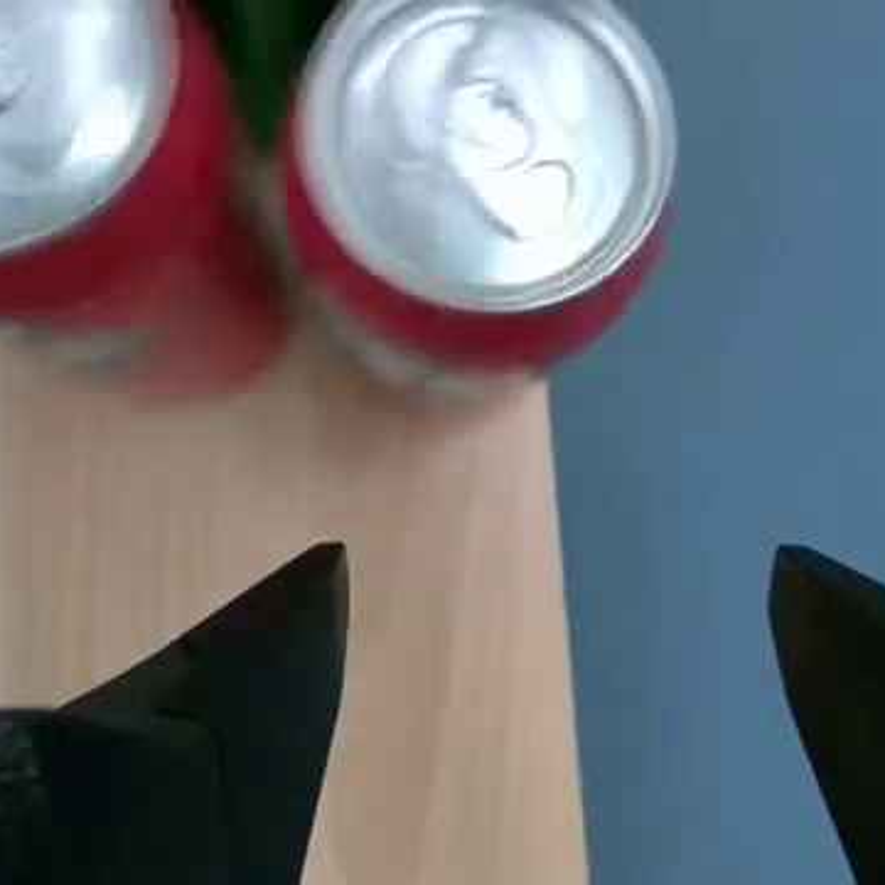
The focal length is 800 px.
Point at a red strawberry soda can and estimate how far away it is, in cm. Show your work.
Location: (475, 168)
Edge pixels: (281, 200), (667, 200)
Apparent size = 667 - 281 = 386 px
Actual size ≈ 5.7 cm
Distance = focal length * actual size / apparent size = 800 * 5.7 / 386 = 11.8 cm
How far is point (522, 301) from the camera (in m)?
0.112
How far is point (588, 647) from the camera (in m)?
0.279
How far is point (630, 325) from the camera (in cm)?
29.0
